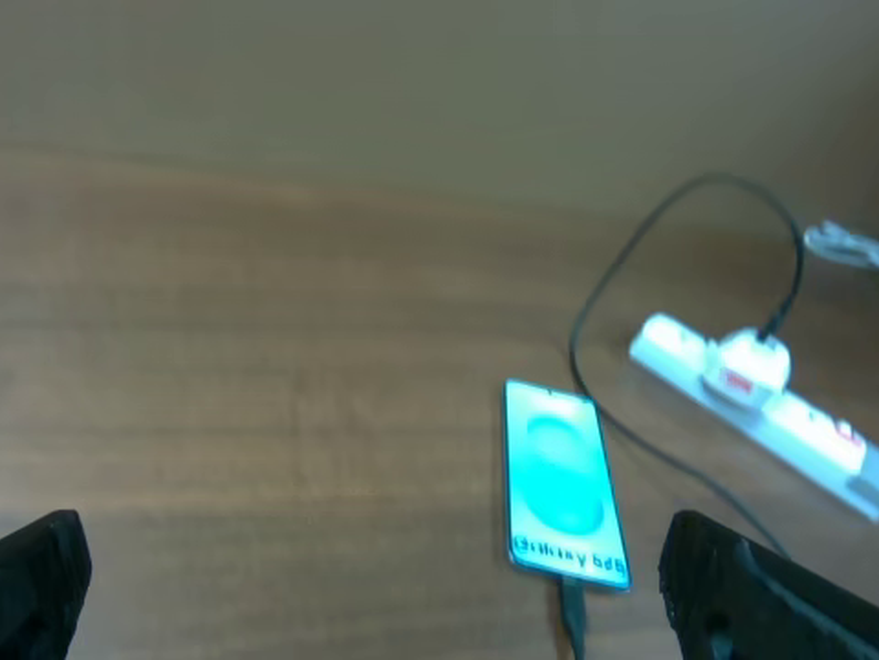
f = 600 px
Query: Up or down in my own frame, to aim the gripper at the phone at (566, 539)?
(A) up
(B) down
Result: B
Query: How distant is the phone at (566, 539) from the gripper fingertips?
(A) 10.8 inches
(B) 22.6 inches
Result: A
